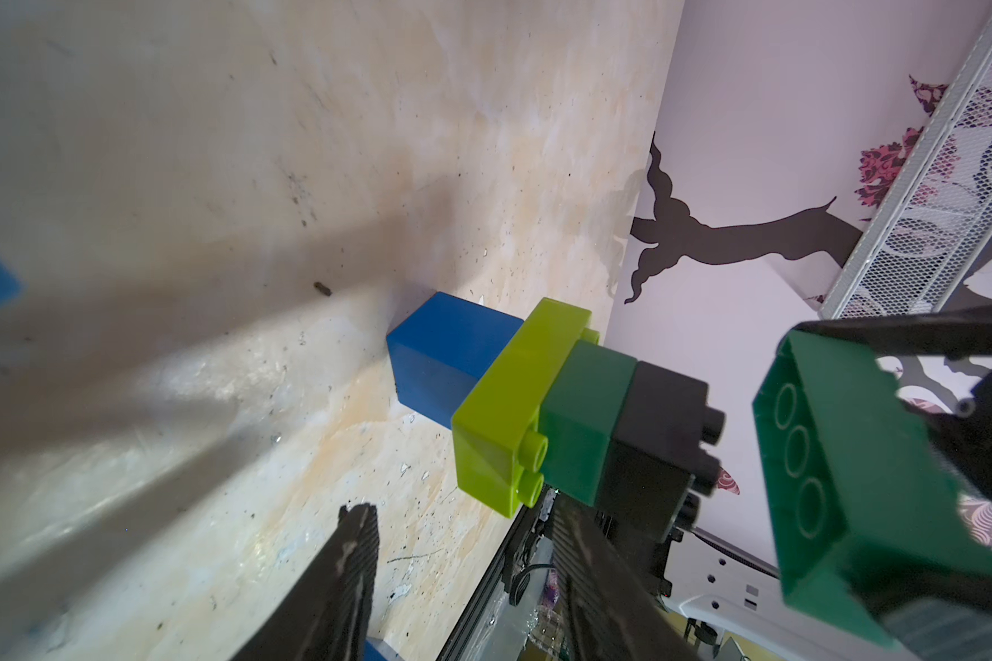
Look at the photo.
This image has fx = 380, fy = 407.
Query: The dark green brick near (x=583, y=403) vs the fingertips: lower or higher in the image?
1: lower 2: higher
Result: 2
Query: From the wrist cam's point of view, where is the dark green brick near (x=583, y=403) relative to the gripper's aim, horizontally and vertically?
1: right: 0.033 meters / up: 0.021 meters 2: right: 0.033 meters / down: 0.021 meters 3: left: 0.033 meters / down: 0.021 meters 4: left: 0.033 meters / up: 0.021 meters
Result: 1
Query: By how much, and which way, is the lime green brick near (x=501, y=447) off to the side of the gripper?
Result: Right: 0.010 meters
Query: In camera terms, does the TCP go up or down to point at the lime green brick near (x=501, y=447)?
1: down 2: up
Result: 2
